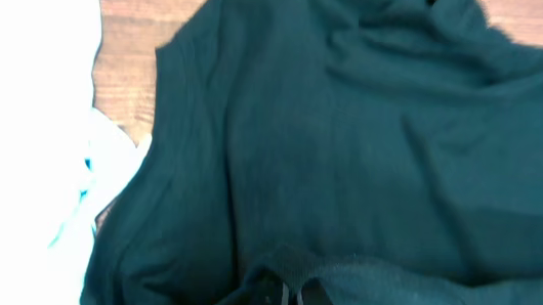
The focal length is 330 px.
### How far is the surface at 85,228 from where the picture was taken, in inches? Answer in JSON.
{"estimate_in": 8.9}

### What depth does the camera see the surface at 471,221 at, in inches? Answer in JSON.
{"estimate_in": 9.6}

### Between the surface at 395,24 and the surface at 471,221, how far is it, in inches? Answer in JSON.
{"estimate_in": 6.7}

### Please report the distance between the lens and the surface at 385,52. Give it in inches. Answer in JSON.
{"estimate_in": 10.6}

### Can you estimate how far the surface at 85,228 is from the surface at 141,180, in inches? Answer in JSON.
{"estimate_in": 1.8}

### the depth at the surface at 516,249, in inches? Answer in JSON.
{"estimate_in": 9.5}

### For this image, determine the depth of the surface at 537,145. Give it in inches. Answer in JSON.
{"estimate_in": 10.3}

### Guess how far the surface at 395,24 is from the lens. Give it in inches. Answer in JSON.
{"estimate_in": 10.7}

